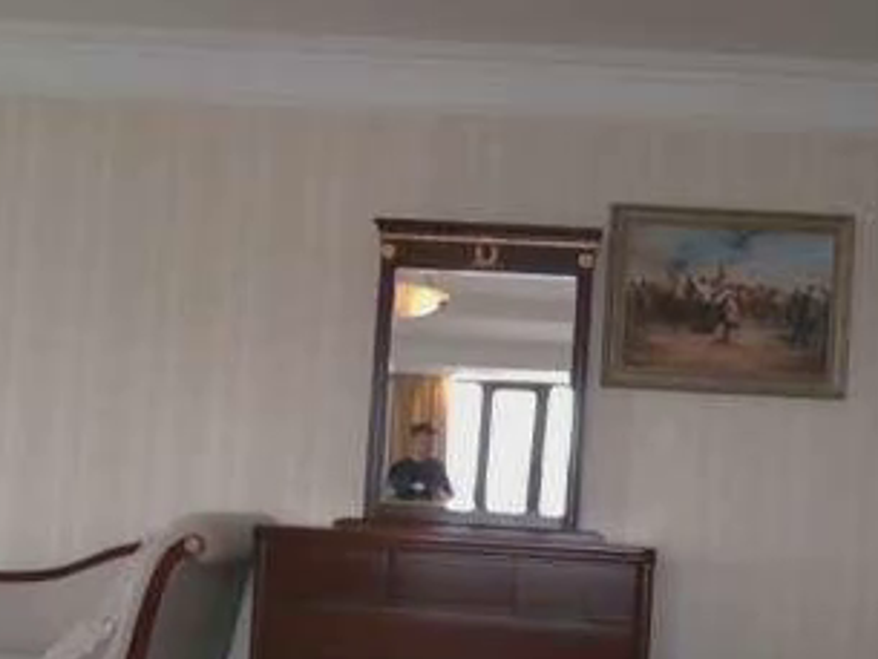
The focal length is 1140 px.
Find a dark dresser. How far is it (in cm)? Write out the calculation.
Location: (467, 628)
Edge pixels: (254, 619), (648, 640)
Apparent size = √((648 − 254)² + (640 − 619)²) = 395 px
Actual size ≈ 111.5 cm
Distance = focal length × actual size / apparent size = 1140 × 111.5 / 395 = 321.8 cm
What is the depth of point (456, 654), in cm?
320.6
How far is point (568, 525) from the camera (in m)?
3.629
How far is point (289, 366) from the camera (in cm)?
370.9
